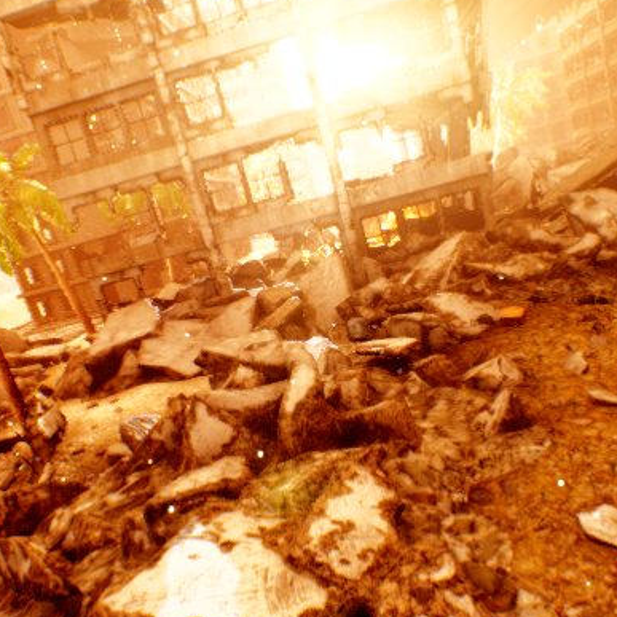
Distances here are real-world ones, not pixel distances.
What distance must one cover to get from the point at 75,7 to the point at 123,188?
19.9 feet

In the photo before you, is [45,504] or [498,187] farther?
[498,187]

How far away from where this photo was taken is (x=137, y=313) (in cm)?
1797

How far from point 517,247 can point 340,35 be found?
40.8 feet

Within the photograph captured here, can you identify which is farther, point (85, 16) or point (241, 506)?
point (85, 16)

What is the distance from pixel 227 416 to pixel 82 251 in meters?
42.6

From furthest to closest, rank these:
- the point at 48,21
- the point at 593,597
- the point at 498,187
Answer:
the point at 498,187
the point at 48,21
the point at 593,597

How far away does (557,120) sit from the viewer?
72376mm

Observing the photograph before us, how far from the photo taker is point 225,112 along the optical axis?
58.0 ft

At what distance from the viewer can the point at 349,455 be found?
6248mm

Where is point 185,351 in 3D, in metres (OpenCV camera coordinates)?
(-3.83, 1.35, 15.96)

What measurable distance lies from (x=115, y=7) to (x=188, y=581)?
68.0 ft

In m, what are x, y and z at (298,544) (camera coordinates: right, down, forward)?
(-0.09, 2.22, 4.79)

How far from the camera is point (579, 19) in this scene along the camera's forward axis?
178 feet

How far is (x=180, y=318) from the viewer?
18475 millimetres

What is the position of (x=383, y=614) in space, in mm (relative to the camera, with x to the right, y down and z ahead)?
(595, 2428, 4041)

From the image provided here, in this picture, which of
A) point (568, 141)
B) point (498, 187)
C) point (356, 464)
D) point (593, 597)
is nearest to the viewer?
point (593, 597)

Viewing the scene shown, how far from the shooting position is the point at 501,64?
151ft

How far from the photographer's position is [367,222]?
102 feet

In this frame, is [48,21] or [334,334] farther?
[48,21]

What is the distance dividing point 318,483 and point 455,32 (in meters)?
16.0

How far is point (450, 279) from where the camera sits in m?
11.6

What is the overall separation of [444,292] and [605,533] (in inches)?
275
